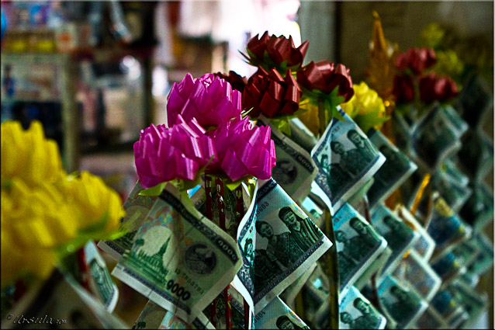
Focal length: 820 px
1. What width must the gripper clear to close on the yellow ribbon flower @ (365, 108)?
5.4 cm.
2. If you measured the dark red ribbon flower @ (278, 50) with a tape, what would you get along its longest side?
5.6 cm.
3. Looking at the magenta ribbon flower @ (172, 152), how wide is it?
5.7 cm.
